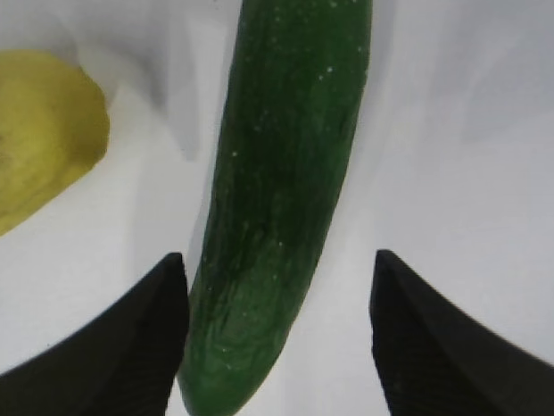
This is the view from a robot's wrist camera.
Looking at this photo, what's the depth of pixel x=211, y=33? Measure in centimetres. The camera is 15.2 centimetres from pixel x=211, y=33.
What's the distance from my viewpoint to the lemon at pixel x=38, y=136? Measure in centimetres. 12.1 centimetres or so.
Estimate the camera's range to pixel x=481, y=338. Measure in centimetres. Its depth is about 7.8 centimetres.
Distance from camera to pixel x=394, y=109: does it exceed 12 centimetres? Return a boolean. true
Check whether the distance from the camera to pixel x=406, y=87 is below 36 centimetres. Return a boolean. true
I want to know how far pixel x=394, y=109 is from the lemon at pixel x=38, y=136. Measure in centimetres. My estimate is 12.0 centimetres.
